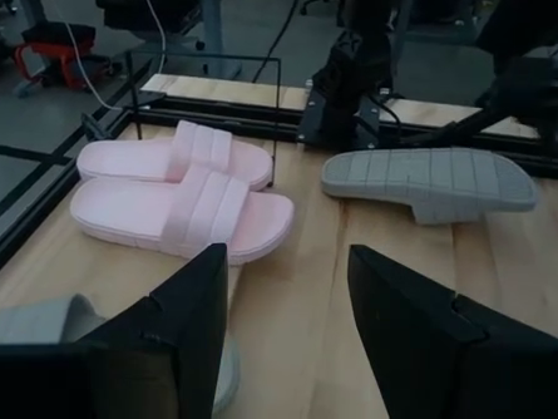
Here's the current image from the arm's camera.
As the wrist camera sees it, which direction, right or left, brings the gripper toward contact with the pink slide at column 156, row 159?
left
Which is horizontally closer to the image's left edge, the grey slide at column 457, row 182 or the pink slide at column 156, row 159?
the pink slide
